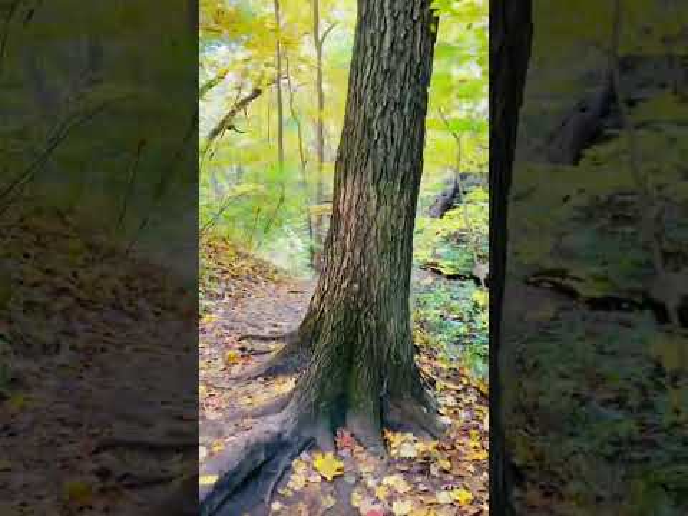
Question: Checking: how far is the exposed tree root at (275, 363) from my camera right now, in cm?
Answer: Roughly 289.2 cm from the viewpoint.

